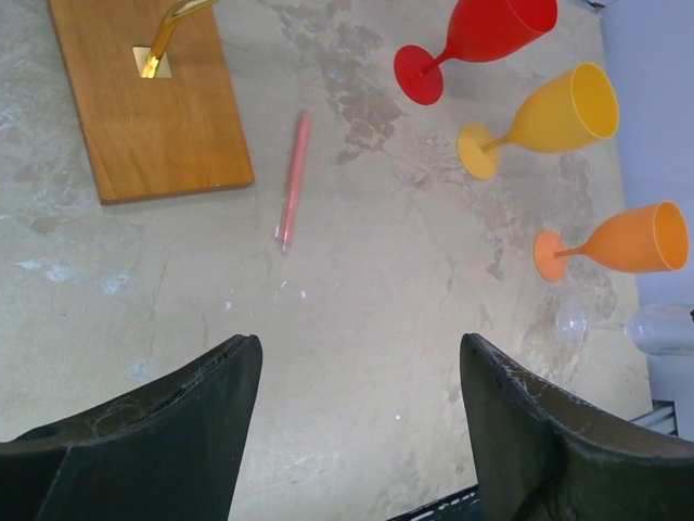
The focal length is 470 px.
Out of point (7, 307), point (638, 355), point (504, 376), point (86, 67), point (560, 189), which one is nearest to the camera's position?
point (504, 376)

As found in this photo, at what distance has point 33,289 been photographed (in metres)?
0.343

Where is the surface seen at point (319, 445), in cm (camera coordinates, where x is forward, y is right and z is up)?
(43.4, -2.5, -17.2)

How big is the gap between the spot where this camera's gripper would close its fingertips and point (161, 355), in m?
0.279

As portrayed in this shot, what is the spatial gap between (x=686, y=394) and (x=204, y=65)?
2.865 feet

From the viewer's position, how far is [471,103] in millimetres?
602

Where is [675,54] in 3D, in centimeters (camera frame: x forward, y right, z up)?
(74.4, 55.6, 34.9)

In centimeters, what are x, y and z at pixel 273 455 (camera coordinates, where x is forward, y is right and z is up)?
(41.2, -6.3, -17.1)

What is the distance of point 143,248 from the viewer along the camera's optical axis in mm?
382

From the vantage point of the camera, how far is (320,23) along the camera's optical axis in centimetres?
49.7

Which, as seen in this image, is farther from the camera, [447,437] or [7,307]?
[447,437]

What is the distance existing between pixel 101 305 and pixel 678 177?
852mm

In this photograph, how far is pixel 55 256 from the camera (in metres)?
0.352

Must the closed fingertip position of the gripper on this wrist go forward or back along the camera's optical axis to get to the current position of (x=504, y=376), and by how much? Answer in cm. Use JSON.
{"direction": "back", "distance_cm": 4.8}

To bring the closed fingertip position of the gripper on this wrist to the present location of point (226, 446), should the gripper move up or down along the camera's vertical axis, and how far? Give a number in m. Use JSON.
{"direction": "down", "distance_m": 0.020}

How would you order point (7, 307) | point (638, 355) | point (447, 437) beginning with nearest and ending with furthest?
point (7, 307)
point (447, 437)
point (638, 355)

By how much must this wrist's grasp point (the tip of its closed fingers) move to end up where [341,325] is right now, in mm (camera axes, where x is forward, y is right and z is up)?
(315, -9, -37)

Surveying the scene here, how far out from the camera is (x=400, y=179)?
0.524m

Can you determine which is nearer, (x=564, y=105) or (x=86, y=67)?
(x=86, y=67)

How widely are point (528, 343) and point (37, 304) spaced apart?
0.531m

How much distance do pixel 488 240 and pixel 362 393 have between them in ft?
0.848

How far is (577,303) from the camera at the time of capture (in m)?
0.665

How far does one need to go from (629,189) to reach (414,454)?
0.647m

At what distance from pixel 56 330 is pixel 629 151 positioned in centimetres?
89.6

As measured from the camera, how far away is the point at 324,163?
47.7 cm

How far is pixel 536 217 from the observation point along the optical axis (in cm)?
64.2

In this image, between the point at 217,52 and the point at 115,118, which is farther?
the point at 217,52
